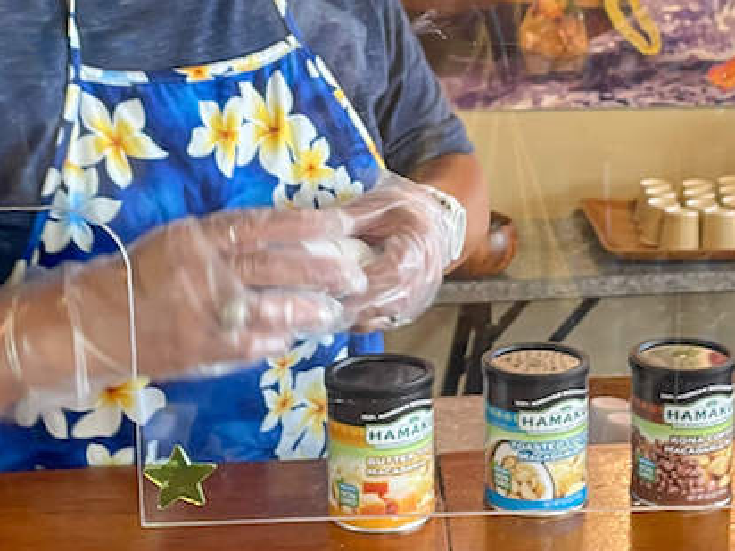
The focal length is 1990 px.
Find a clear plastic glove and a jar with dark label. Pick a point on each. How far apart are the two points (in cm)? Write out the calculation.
Clear plastic glove: at (168, 309), depth ≈ 115.3 cm
Jar with dark label: at (380, 443), depth ≈ 115.2 cm
Difference in the image plane ≈ 14.5 cm
Depth difference = 115.3 - 115.2 = 0.1 cm
Distance = √(difference in the image plane² + depth difference²) = √(14.5² + 0.1²) = 14.5 cm
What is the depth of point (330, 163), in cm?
120.1
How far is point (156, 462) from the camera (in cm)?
120.0
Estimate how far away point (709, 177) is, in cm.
122.2
